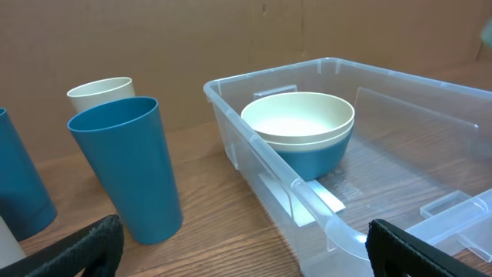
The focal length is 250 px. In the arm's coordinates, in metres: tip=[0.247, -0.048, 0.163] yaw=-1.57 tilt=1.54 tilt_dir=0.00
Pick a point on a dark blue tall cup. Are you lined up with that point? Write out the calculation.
Dark blue tall cup: at (117, 130)
Spot straight below the gripper: below the picture
Offset right in the picture ≈ -0.121 m
Offset up in the picture ≈ 0.137 m
Picture right, in the arm's axes = (cos(yaw), sin(yaw)) = (cos(-1.57), sin(-1.57)) = (0.001, -1.000)
Picture up, in the arm's axes = (-sin(yaw), cos(yaw)) = (1.000, 0.001)
Move = offset right × picture right + offset up × picture up = -0.121 × (0.001, -1.000) + 0.137 × (1.000, 0.001) = (0.137, 0.121) m
Goal = tip + move = (0.247, -0.048) + (0.137, 0.121) = (0.384, 0.073) m
Length of the move = √(0.137² + 0.121²) = 0.183 m
Lined up (within 0.02 m)? 0.183 ≥ 0.02, so no
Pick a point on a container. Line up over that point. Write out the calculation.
Container: at (410, 178)
Spot straight below the gripper: below the picture
Offset right in the picture ≈ 0.225 m
Offset up in the picture ≈ 0.226 m
Picture right, in the arm's axes = (cos(yaw), sin(yaw)) = (cos(-1.57), sin(-1.57)) = (0.001, -1.000)
Picture up, in the arm's axes = (-sin(yaw), cos(yaw)) = (1.000, 0.001)
Move = offset right × picture right + offset up × picture up = 0.225 × (0.001, -1.000) + 0.226 × (1.000, 0.001) = (0.226, -0.225) m
Goal = tip + move = (0.247, -0.048) + (0.226, -0.225) = (0.473, -0.273) m
Length of the move = √(0.226² + (-0.225)²) = 0.319 m
Lined up already (within 0.02 m)? 0.319 ≥ 0.02, so no
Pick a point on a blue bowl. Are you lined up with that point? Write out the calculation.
Blue bowl: at (311, 164)
Spot straight below the gripper: below the picture
Offset right in the picture ≈ 0.076 m
Offset up in the picture ≈ 0.216 m
Picture right, in the arm's axes = (cos(yaw), sin(yaw)) = (cos(-1.57), sin(-1.57)) = (0.001, -1.000)
Picture up, in the arm's axes = (-sin(yaw), cos(yaw)) = (1.000, 0.001)
Move = offset right × picture right + offset up × picture up = 0.076 × (0.001, -1.000) + 0.216 × (1.000, 0.001) = (0.216, -0.076) m
Goal = tip + move = (0.247, -0.048) + (0.216, -0.076) = (0.463, -0.124) m
Length of the move = √(0.216² + (-0.076)²) = 0.229 m
Lined up (within 0.02 m)? 0.229 ≥ 0.02, so no
